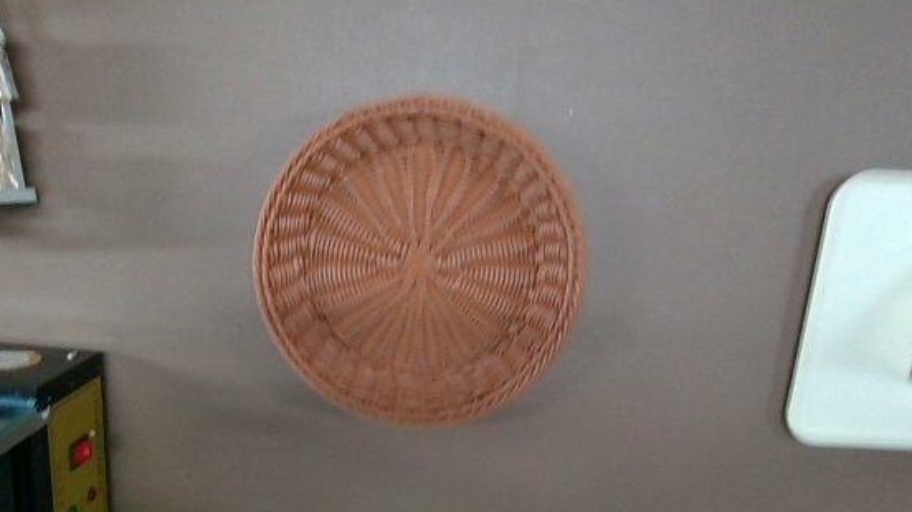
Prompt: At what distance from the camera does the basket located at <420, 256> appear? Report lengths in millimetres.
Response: Looks like 609 millimetres.

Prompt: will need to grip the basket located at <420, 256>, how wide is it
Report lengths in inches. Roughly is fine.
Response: Around 11 inches, I'd say.

